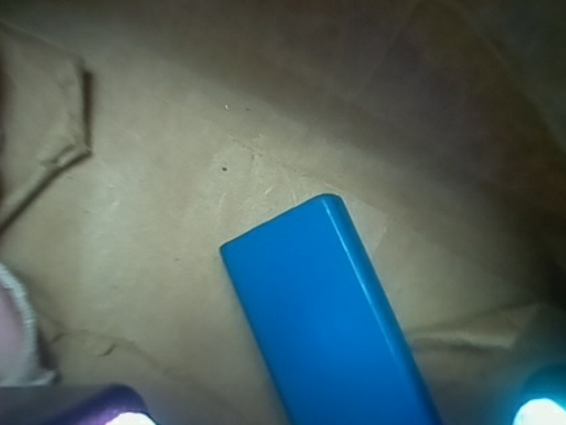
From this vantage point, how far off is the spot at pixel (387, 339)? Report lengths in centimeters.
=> The camera is 9.4 centimeters from the spot at pixel (387, 339).
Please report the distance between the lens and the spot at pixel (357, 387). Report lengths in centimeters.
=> Estimated at 9.4 centimeters.
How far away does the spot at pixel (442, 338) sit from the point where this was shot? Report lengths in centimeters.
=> Around 10.7 centimeters.
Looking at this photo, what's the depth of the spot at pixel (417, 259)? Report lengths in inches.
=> Somewhere near 4.4 inches.
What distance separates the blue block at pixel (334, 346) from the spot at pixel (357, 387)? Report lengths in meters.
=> Around 0.010 meters.
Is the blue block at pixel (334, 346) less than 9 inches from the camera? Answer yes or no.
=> Yes.
